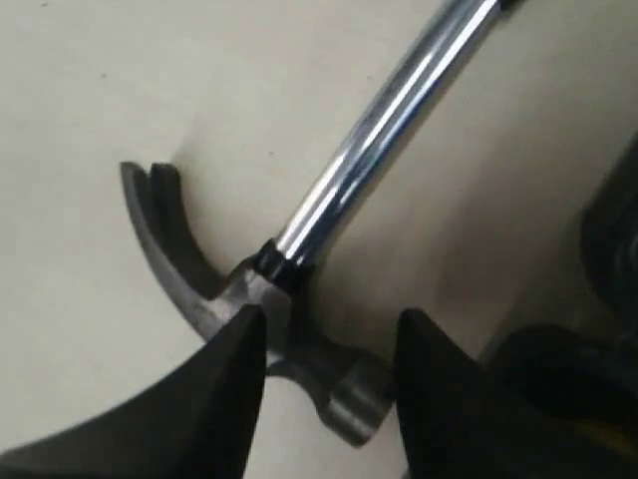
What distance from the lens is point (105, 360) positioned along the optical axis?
170mm

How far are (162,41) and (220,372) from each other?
111mm

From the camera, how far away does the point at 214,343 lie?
0.094 m

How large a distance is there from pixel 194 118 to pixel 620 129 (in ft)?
0.387

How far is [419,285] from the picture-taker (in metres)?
0.138

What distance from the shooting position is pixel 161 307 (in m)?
0.163

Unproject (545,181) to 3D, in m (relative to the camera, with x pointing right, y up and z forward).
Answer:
(0.059, 0.010, 0.127)

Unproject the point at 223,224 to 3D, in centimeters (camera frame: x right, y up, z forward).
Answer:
(-3.0, -0.2, 15.5)

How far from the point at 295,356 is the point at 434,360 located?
0.050 m

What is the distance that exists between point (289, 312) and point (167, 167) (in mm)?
59

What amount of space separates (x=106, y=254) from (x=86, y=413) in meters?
0.057

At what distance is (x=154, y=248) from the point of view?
0.459ft

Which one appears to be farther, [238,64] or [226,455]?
[238,64]

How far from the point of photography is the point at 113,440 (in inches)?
2.37

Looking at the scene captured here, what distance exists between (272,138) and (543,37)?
77mm

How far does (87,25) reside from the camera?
159 mm

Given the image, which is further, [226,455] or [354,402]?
[354,402]

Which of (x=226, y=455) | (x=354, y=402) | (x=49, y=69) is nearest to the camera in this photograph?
(x=226, y=455)

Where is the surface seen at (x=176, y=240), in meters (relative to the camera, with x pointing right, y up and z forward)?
(-0.042, -0.007, 0.148)

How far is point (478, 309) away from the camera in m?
0.134

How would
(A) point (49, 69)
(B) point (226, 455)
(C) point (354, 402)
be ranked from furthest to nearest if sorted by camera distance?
1. (A) point (49, 69)
2. (C) point (354, 402)
3. (B) point (226, 455)

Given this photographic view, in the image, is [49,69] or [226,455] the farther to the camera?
[49,69]

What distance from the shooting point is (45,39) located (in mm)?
163
